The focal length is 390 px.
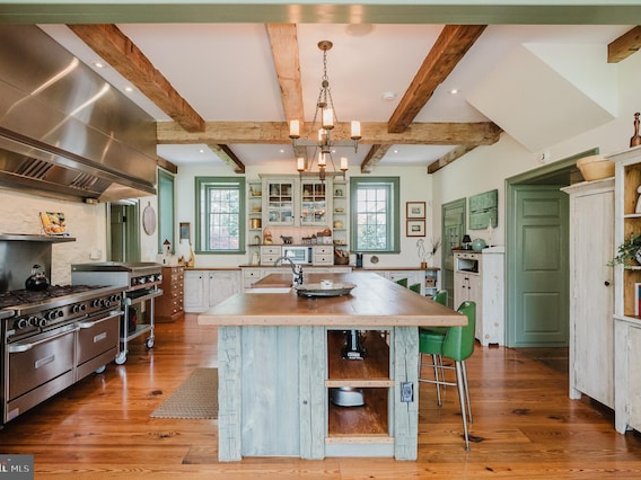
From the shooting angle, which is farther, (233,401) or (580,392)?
(580,392)

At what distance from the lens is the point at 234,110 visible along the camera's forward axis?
450 centimetres

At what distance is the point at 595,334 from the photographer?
3.04 meters

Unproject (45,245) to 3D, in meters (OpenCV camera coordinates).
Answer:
(-2.67, 0.05, 3.75)

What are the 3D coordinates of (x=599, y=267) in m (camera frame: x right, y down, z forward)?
(2.15, 0.21, 3.02)

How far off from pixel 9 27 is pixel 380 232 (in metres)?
6.26

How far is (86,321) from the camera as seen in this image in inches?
133

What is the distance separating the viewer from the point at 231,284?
7177mm

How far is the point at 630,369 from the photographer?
2.60 meters

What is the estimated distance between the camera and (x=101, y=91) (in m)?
3.68

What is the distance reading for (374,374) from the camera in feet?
7.68

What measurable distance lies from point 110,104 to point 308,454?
12.0ft

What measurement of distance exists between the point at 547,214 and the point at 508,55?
2397mm

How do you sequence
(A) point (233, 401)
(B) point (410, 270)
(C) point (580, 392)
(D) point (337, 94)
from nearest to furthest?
(A) point (233, 401) < (C) point (580, 392) < (D) point (337, 94) < (B) point (410, 270)

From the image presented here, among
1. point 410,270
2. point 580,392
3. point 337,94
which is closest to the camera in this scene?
point 580,392

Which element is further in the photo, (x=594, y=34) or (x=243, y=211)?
(x=243, y=211)

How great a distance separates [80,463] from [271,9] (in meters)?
2.81

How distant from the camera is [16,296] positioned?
2966 millimetres

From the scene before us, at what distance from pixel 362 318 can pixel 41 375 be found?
8.05 feet

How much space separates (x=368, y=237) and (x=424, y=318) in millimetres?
5729

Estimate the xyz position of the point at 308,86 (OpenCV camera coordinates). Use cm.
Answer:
(-12, -150, 380)

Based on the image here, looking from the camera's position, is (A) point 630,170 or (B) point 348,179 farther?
(B) point 348,179

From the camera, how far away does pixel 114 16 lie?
2.12 meters
